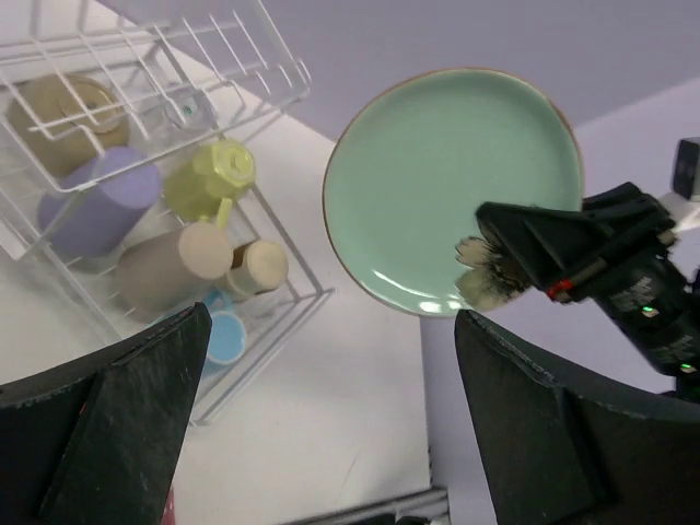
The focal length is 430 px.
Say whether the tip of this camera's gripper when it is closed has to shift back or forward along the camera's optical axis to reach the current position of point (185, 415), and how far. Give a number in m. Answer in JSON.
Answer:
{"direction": "back", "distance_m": 0.021}

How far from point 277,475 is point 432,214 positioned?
18.93 inches

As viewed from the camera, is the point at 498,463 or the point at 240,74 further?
the point at 240,74

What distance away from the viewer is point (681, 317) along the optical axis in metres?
0.32

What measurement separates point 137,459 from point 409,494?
2.800ft

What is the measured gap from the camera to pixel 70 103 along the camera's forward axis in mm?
429

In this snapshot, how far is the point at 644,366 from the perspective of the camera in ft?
2.38

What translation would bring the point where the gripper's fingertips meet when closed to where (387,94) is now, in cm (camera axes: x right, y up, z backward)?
(3.4, 13.8, -15.2)

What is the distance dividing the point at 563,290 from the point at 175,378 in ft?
0.98

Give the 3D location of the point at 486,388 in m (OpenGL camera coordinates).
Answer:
(0.038, -0.034, -0.117)

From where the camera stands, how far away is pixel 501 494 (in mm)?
106

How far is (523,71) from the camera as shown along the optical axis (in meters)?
0.74

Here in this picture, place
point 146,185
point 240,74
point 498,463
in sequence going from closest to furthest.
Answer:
point 498,463 < point 146,185 < point 240,74

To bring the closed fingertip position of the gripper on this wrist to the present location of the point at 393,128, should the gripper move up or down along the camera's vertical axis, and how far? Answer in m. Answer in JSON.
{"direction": "up", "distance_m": 0.118}

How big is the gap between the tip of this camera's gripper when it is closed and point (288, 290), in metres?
0.58

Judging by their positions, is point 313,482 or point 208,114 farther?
point 313,482

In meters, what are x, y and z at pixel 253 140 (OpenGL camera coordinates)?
(-0.166, 0.218, -0.747)

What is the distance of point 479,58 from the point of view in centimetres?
71.2

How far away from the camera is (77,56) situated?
54.0cm

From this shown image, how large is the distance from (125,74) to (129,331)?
0.35 meters

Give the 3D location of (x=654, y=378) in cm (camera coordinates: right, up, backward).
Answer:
(51.4, -19.1, -71.1)

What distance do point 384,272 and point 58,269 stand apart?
0.34 m

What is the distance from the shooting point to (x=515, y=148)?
32.2cm

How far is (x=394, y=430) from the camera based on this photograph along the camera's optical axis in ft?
2.77

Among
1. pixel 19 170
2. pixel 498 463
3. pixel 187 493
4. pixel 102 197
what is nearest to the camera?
pixel 498 463

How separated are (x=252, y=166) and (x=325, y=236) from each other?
0.32 metres
